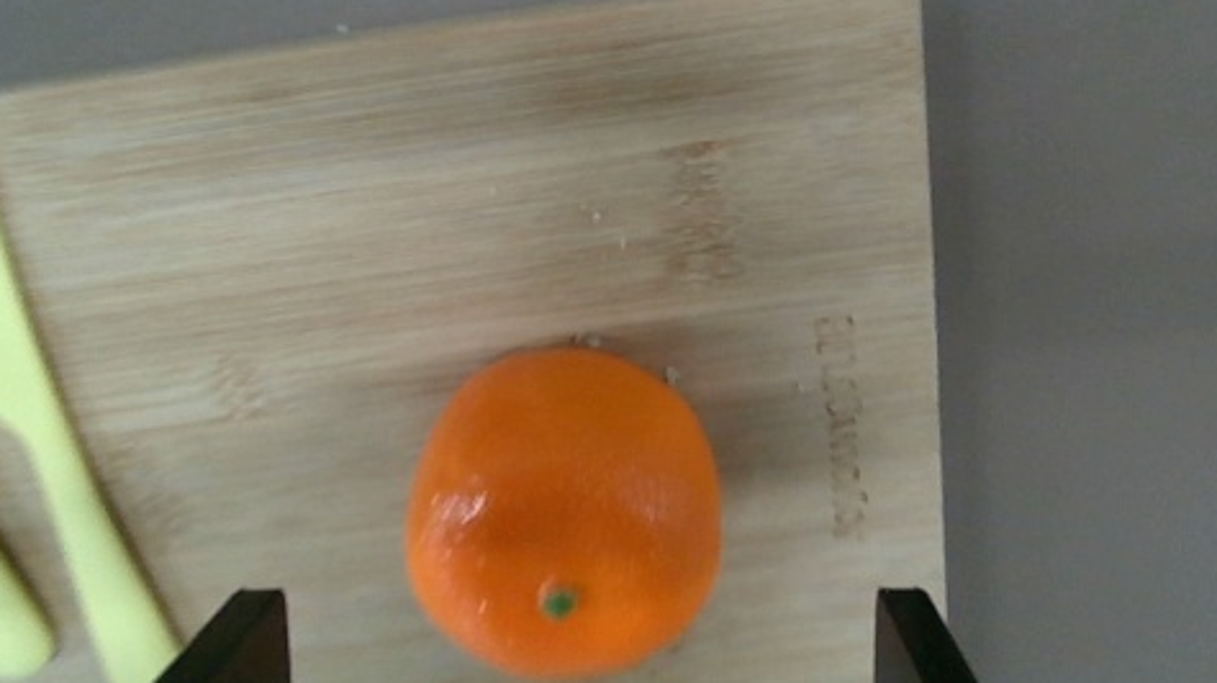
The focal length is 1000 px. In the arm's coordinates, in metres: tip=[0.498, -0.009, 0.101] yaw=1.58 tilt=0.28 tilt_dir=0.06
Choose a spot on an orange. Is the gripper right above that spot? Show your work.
Orange: pixel (563, 519)
Where the gripper would land: (594, 435)
Gap right in the picture: about -0.006 m
Gap up in the picture: about -0.013 m
Picture right, in the arm's axes = (cos(yaw), sin(yaw)) = (cos(1.58), sin(1.58)) = (-0.009, 1.000)
Picture up, in the arm's axes = (-sin(yaw), cos(yaw)) = (-1.000, -0.009)
Move = gap right * picture right + gap up * picture up = -0.006 * (-0.009, 1.000) + (-0.013) * (-1.000, -0.009) = (0.013, -0.006) m
Target = tip + move = (0.498, -0.009) + (0.013, -0.006) = (0.511, -0.015) m
Length of the move = sqrt(0.013^2 + (-0.006)^2) = 0.014 m
Lined up (within 0.02 m)? 0.014 < 0.02, so yes
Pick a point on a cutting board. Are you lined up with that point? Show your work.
Cutting board: pixel (276, 247)
Where the gripper would land: (594, 435)
Gap right in the picture: about -0.078 m
Gap up in the picture: about 0.028 m
Picture right, in the arm's axes = (cos(yaw), sin(yaw)) = (cos(1.58), sin(1.58)) = (-0.009, 1.000)
Picture up, in the arm's axes = (-sin(yaw), cos(yaw)) = (-1.000, -0.009)
Move = gap right * picture right + gap up * picture up = -0.078 * (-0.009, 1.000) + 0.028 * (-1.000, -0.009) = (-0.027, -0.078) m
Target = tip + move = (0.498, -0.009) + (-0.027, -0.078) = (0.471, -0.087) m
Length of the move = sqrt((-0.027)^2 + (-0.078)^2) = 0.083 m
Lined up (within 0.02 m)? 0.083 >= 0.02, so no
